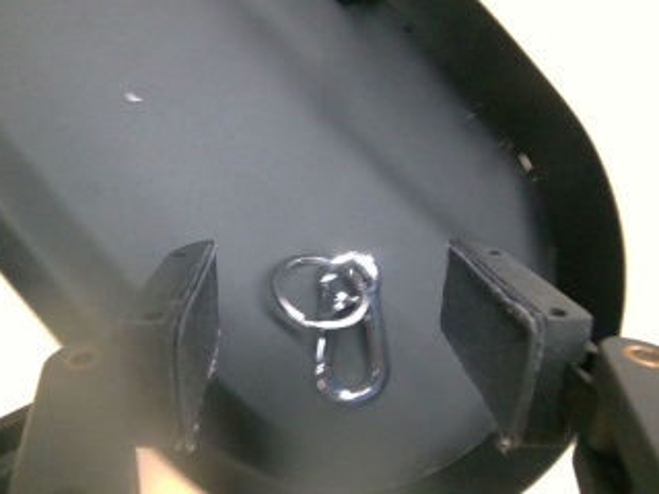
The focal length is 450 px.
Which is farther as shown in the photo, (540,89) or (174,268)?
(540,89)

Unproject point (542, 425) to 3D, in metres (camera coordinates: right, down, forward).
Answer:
(0.035, 0.029, 0.076)

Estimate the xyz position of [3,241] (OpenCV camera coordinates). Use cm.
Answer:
(-10.1, -0.2, 13.0)

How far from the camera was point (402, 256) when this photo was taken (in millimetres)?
155

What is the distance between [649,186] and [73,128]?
208 mm

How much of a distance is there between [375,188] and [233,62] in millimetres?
65

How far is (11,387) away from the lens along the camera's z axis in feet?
0.413

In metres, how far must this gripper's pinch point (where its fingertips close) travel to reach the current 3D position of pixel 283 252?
0.038

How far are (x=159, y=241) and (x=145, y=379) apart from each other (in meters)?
0.081

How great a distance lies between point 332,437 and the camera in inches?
5.66

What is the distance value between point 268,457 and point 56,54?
0.146 metres

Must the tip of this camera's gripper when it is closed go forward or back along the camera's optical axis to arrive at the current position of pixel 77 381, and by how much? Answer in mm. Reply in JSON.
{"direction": "back", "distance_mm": 52}

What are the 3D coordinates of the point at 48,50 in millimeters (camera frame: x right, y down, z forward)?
(-93, -65, 139)

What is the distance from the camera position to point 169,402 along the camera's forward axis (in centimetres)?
6.8

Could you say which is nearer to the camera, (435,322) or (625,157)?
(435,322)

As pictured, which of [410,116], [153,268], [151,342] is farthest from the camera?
[410,116]

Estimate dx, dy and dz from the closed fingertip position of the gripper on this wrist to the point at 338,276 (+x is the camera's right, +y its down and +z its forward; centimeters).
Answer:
(0.4, 0.3, 3.7)

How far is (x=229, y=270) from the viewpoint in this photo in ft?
0.470

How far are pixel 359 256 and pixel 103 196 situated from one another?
8.6cm

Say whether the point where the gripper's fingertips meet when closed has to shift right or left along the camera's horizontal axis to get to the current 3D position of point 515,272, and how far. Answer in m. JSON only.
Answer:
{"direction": "right", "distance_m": 0.036}

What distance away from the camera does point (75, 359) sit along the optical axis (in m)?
0.066

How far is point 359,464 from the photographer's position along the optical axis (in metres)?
0.142

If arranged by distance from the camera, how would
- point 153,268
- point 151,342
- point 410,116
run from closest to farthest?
point 151,342 < point 153,268 < point 410,116

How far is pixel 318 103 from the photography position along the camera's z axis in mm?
156

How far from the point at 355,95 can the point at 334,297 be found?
0.233 feet

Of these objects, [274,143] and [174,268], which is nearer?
[174,268]

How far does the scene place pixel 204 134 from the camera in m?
0.147
